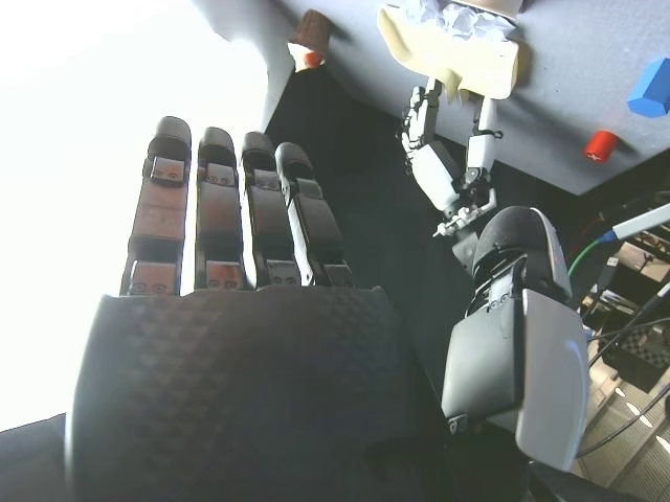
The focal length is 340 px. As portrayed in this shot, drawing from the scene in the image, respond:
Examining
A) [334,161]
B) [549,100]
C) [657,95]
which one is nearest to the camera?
[657,95]

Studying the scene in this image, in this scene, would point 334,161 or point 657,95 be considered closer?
point 657,95

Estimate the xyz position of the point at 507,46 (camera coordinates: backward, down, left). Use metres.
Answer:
(-0.350, -0.244, -0.186)

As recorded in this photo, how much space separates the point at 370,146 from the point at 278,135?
0.207 metres

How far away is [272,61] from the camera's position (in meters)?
0.547

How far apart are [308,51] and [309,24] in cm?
3.9

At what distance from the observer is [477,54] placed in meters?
0.394

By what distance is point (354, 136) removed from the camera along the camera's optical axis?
745 millimetres

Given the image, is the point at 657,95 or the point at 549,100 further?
the point at 549,100

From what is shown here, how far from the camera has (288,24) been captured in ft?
1.775

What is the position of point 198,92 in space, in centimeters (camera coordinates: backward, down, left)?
(-47.8, -25.9, 20.3)

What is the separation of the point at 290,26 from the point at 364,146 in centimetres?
27.8

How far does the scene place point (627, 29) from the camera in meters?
0.249

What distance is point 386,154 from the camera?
744 mm

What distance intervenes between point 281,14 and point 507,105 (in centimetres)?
38.5

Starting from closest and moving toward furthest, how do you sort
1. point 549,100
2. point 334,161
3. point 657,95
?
point 657,95 < point 549,100 < point 334,161

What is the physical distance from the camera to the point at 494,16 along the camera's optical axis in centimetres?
30.4

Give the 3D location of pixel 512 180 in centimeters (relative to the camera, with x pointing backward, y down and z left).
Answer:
(-70.8, -19.2, -37.8)

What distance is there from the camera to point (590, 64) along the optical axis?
30.8cm

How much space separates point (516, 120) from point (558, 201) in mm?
282

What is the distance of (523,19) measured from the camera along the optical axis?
29.9cm

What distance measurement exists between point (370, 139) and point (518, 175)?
1.086 feet
